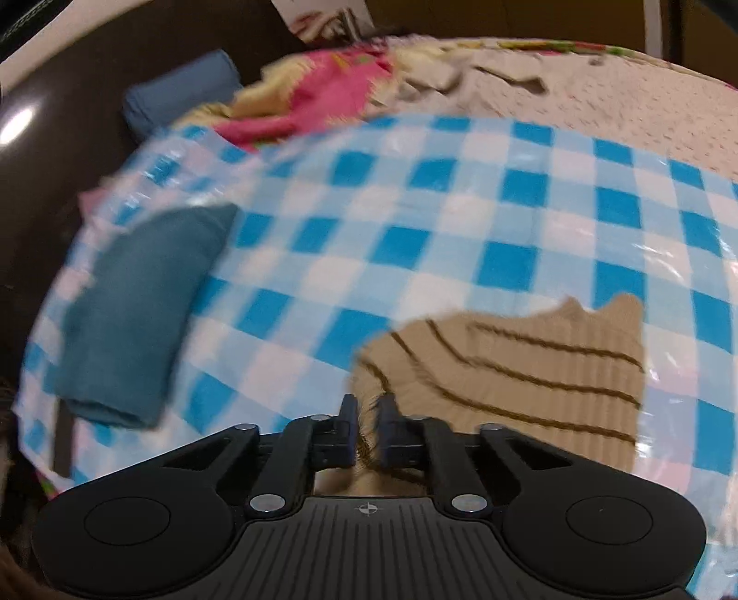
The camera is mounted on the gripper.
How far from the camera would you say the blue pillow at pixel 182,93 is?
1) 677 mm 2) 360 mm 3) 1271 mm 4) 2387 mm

1) 677 mm

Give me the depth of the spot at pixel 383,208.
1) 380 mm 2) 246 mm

1) 380 mm

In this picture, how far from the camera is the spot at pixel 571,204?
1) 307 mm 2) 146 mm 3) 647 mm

1) 307 mm

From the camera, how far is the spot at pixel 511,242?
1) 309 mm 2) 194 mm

1) 309 mm

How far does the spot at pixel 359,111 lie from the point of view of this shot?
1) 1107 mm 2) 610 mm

2) 610 mm

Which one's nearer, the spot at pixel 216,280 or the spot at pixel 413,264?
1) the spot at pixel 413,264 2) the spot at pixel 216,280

1) the spot at pixel 413,264

